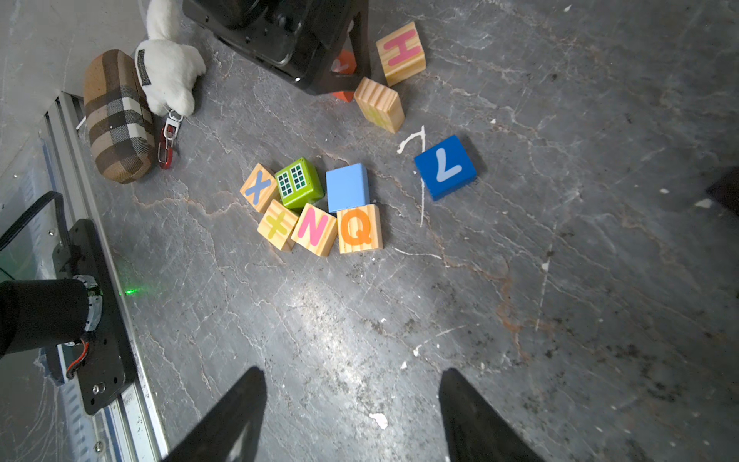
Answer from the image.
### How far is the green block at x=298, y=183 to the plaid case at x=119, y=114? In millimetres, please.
230

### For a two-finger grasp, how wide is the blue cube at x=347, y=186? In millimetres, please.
32

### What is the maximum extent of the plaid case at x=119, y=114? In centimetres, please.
15.3

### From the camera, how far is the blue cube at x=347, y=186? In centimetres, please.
19.0

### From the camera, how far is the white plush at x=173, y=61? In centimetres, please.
25.1

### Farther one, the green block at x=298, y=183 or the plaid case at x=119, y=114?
plaid case

